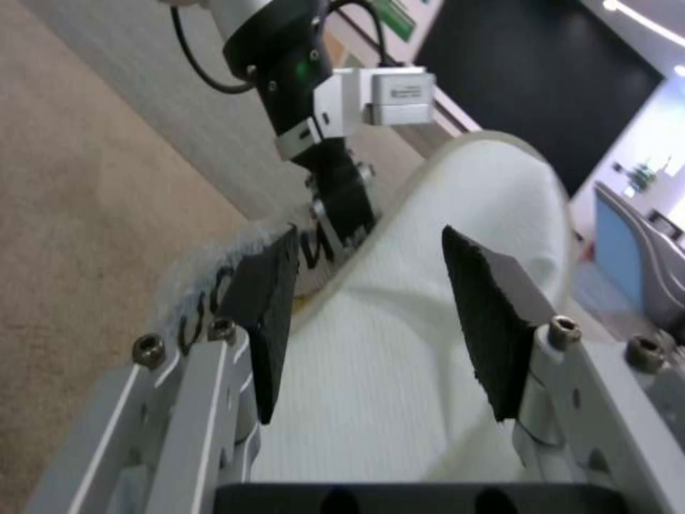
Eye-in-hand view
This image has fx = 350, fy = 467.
What's the straight distance from the spot at pixel (397, 79) over to the spot at pixel (422, 92), in millimetres?
approx. 18 millimeters

How far is the spot at pixel (422, 110) from where the picture was taken, in millimetres?
approx. 223 millimeters

Range to the spot at pixel (422, 92), in millimetres?
approx. 221 millimeters

